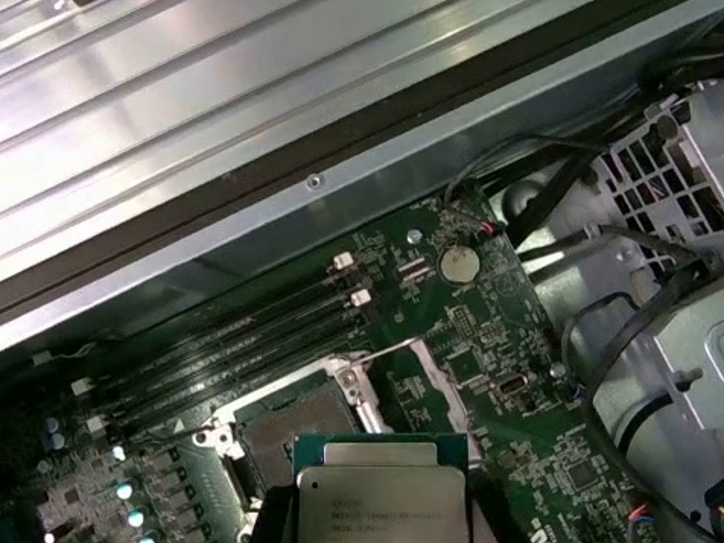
Prompt: How far off is pixel (x=298, y=317) from whoever took this picture?
Response: Approx. 31.6cm

Prompt: Let me check the distance from pixel (x=247, y=520) to the cpu @ (x=377, y=525).
Response: Approx. 17.9cm

Prompt: how far away is the cpu @ (x=377, y=525) from the camera in this shot
Response: Approx. 15.1cm

